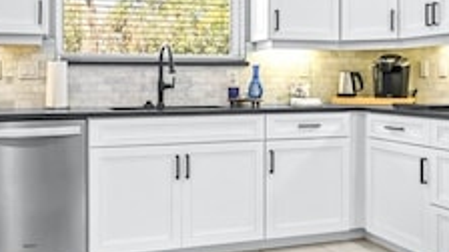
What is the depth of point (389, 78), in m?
4.512
